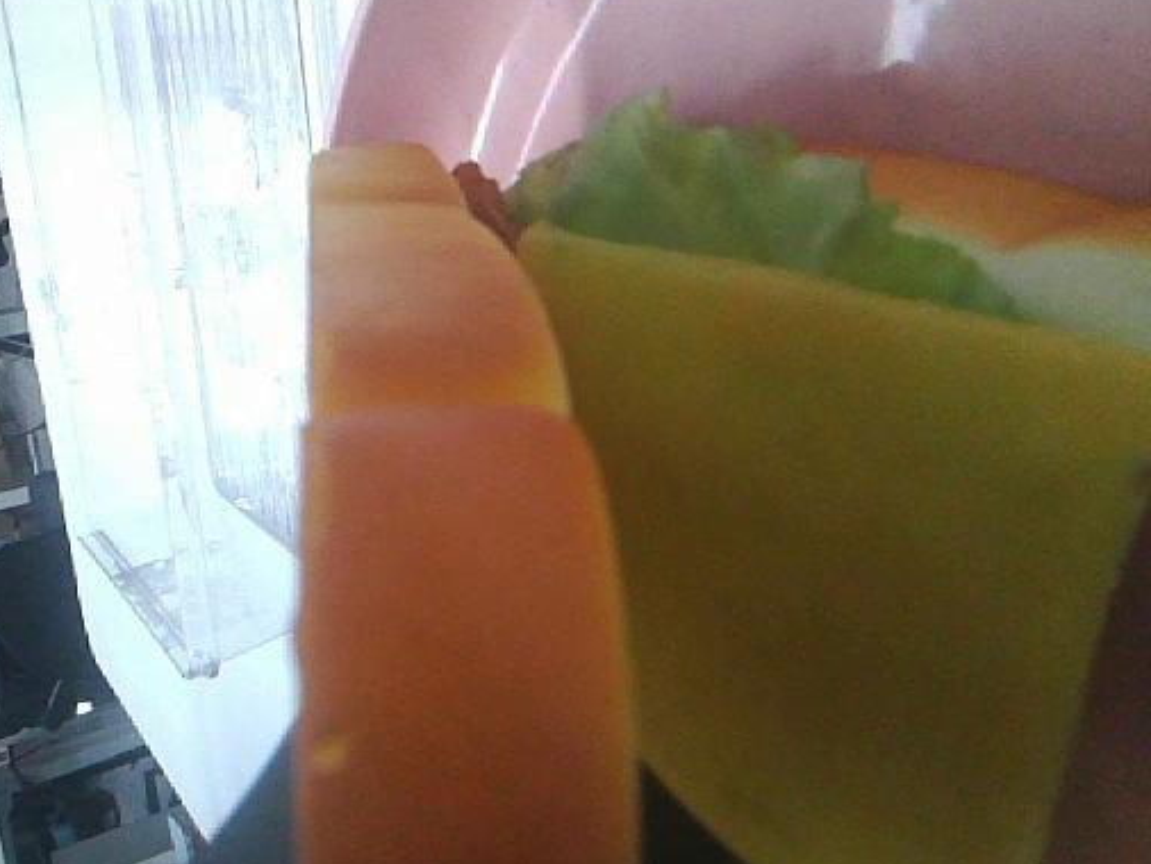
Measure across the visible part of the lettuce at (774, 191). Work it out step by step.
Actual size ≈ 1.4 cm
Endpoints: (760, 263), (785, 136)
Size in pixels = √((785 - 760)² + (263 - 136)²) = 129 px
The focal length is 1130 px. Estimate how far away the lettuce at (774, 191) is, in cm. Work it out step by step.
Depth = focal length · actual size / size in pixels = 1130 · 1.4 / 129 = 12.3 cm
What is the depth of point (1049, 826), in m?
0.10
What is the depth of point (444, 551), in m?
0.07
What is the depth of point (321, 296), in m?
0.09
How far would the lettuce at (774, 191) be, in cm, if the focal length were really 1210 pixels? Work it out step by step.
Depth = focal length · actual size / size in pixels = 1210 · 1.4 / 129 = 13.1 cm
